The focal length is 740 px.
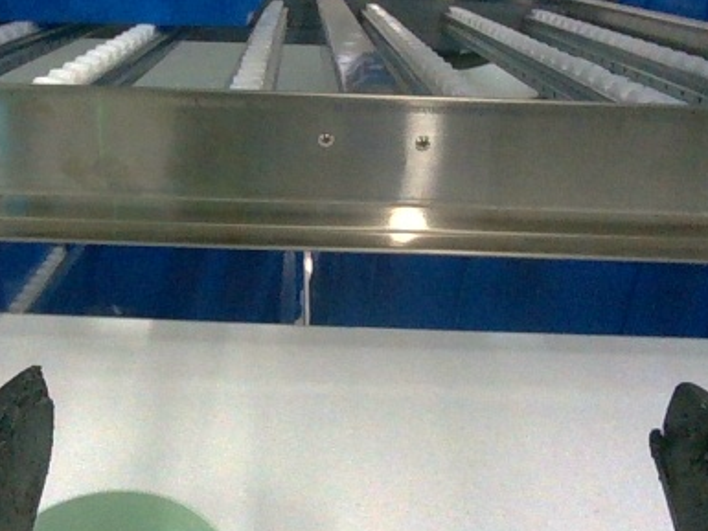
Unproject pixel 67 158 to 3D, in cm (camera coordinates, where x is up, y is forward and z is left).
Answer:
(6.5, 43.2, 17.3)

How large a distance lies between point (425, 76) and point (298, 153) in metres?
0.304

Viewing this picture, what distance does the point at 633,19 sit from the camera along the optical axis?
1200 millimetres

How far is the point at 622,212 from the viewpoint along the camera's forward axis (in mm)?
479

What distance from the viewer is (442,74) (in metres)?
0.702

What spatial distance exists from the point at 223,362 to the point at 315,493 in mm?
122

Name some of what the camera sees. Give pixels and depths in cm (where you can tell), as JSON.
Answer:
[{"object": "roller shelf", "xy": [315, 33]}, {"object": "white table", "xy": [477, 419], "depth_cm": 47.6}]

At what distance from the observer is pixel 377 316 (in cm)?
86.5

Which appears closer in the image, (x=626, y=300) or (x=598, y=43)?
(x=626, y=300)

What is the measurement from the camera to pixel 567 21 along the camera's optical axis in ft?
4.021

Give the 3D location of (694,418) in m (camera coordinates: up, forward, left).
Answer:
(-0.019, 0.097, -0.042)

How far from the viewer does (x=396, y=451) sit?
17.65 inches

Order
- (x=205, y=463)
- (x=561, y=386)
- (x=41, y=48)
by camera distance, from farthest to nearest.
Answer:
(x=41, y=48)
(x=561, y=386)
(x=205, y=463)

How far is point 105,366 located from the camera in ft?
1.588

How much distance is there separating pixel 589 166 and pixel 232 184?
0.220m

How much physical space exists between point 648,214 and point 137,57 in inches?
21.39

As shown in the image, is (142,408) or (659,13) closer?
(142,408)

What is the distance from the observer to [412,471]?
435 mm
